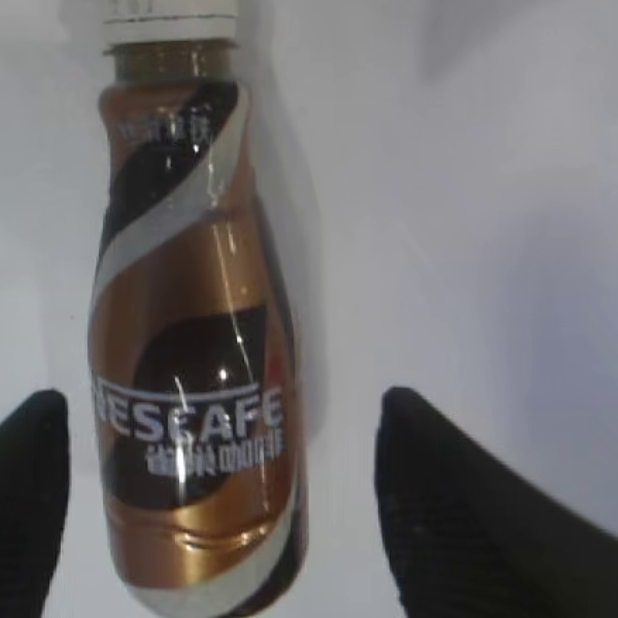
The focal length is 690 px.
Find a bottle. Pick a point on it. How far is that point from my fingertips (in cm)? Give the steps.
Where the fingertips would meet: at (223, 439), depth ≈ 12.0 cm
Bottle: at (189, 295), depth ≈ 16.1 cm
Forward = object depth - fingertip depth = 16.1 - 12.0 = 4.1 cm
Right of the fingertips ≈ -0.7 cm
Down from the fingertips ≈ -2.3 cm
Straight-line distance = √(forward² + right² + down²) = √(4.1² + (-0.7)² + (-2.3)²) = 4.8 cm
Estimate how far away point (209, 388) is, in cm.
16.2
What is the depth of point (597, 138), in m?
0.194
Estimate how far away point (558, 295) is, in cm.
21.1
